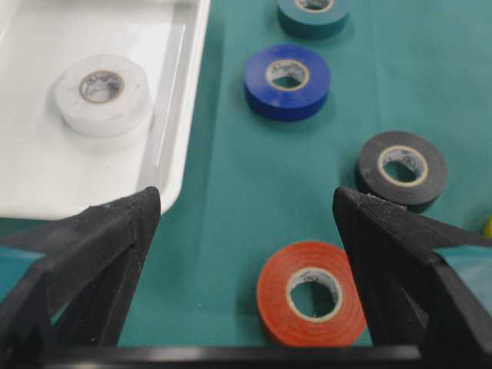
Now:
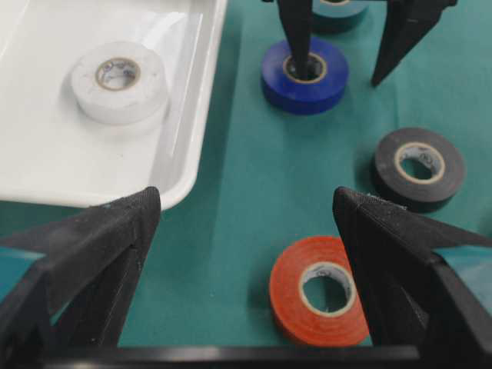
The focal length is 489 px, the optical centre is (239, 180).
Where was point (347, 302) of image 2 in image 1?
[335, 307]
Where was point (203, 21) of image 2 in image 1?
[185, 32]
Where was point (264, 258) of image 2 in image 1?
[251, 265]
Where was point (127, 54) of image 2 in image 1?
[111, 67]
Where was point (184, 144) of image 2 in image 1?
[169, 155]
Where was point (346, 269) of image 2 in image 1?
[333, 274]
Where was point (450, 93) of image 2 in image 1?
[431, 96]
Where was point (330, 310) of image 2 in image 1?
[317, 315]
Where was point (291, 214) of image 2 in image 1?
[277, 220]
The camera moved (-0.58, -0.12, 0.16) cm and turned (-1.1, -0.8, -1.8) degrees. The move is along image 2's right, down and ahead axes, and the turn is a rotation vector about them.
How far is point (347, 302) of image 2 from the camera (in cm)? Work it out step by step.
In image 1: (335, 307)
Lens distortion: small
Without the rotation = (335, 307) rotated by (1.1, 0.8, 1.8) degrees = (338, 300)
Parallax in x = 338 − 347 = -9 px, too small to triangulate
Estimated depth ≈ 31.3 cm
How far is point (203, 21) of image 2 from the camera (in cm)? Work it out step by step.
In image 1: (185, 32)
Lens distortion: small
Without the rotation = (185, 32) rotated by (1.1, 0.8, 1.8) degrees = (196, 20)
Parallax in x = 196 − 203 = -7 px, too small to triangulate
Estimated depth ≈ 46.9 cm
